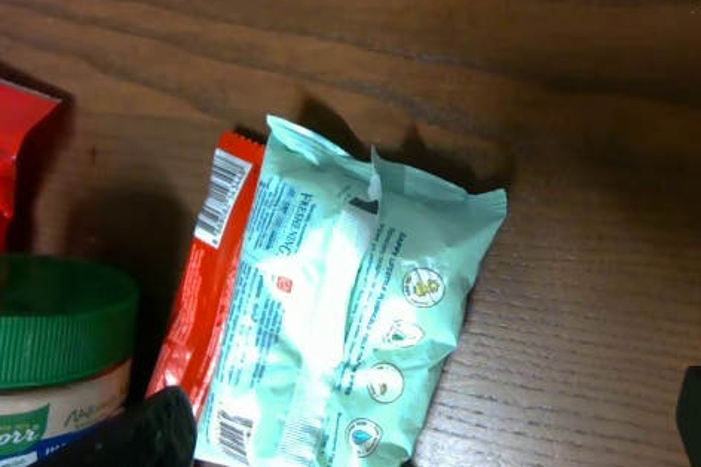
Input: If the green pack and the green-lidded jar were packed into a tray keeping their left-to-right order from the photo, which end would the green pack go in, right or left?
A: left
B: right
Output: B: right
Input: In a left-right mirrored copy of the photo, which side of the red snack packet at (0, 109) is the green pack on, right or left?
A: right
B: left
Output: B: left
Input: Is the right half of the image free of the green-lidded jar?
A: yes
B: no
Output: A: yes
